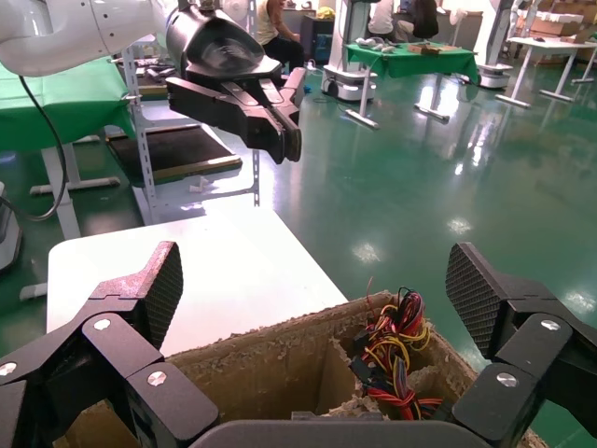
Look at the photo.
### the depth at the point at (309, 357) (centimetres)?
48.6 centimetres

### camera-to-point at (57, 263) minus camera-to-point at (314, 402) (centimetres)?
42.5 centimetres

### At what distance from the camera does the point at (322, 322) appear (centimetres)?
47.5 centimetres

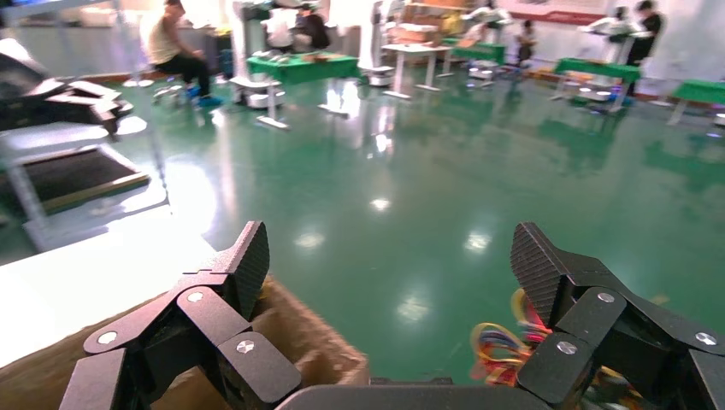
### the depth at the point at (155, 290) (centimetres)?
88.8 centimetres

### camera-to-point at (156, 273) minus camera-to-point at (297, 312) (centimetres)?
45.2 centimetres

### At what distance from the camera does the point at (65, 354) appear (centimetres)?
41.0 centimetres

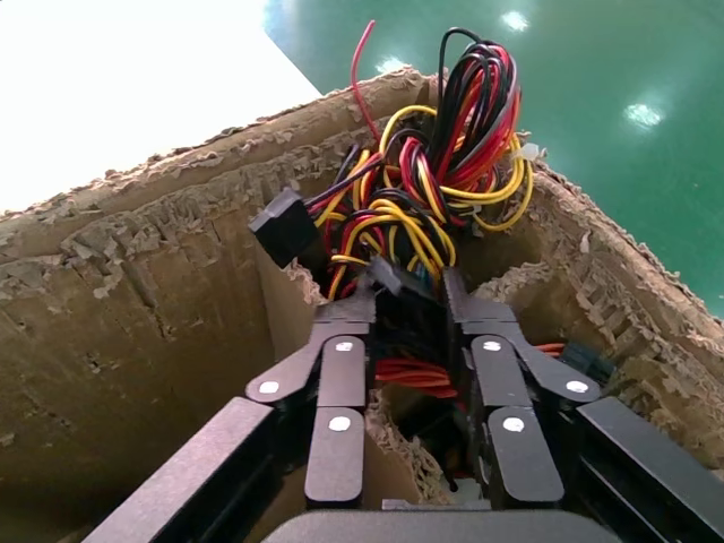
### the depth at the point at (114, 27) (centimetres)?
67.6 centimetres

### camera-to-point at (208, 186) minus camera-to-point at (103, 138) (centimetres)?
-36.8 centimetres

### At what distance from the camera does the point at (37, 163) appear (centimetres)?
55.1 centimetres

